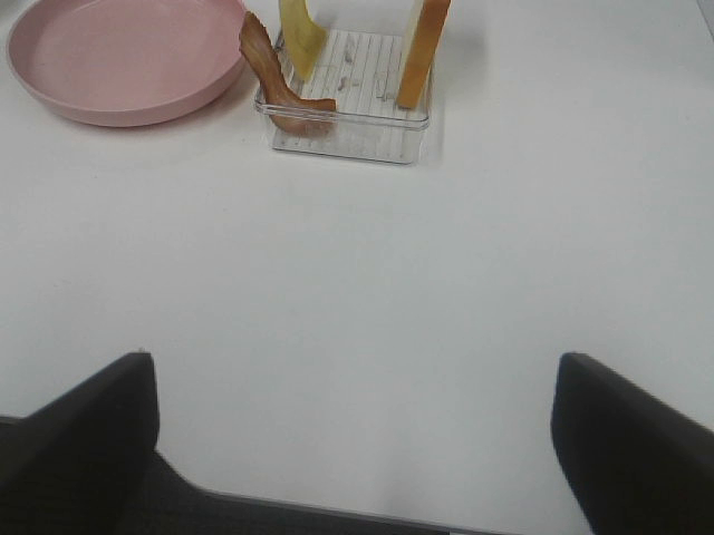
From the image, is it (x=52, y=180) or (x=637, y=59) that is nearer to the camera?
(x=52, y=180)

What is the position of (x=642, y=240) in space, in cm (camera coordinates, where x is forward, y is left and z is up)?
(40.5, -20.5, 0.6)

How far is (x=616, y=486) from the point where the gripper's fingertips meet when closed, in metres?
0.051

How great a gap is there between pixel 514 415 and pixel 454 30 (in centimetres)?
37.9

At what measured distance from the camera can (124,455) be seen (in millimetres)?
103

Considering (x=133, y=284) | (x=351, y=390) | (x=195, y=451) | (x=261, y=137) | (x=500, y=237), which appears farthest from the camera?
(x=261, y=137)

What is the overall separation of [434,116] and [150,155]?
234 millimetres

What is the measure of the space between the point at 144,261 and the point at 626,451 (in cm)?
34.5

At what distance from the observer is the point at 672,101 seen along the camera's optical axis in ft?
1.621

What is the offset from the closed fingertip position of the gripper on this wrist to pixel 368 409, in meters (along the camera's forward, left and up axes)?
(0.206, -0.006, -0.063)

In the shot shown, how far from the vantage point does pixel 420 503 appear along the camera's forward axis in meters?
0.299

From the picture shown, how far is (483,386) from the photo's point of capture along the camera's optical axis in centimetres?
33.7

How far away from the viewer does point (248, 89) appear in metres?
0.488

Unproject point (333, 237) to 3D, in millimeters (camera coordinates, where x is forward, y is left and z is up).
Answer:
(398, 17, 7)

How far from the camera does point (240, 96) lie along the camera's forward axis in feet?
1.586

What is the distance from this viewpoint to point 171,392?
1.080ft

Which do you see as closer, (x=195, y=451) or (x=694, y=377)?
(x=195, y=451)

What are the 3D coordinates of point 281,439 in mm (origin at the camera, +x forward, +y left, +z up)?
(316, 43, -108)

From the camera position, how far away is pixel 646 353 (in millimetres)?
353

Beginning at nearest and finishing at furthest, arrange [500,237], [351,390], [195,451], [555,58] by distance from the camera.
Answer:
1. [195,451]
2. [351,390]
3. [500,237]
4. [555,58]

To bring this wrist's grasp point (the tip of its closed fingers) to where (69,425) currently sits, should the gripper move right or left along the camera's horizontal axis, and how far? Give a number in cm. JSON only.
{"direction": "left", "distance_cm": 4.4}

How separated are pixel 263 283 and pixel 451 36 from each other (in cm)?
32.3

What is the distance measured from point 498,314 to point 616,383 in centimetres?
26.8

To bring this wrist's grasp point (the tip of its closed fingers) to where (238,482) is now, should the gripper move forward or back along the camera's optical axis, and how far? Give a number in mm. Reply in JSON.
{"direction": "forward", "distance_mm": 182}

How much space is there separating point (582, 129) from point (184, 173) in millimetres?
327

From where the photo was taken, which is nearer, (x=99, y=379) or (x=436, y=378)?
(x=99, y=379)

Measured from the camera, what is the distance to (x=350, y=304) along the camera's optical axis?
0.367 metres
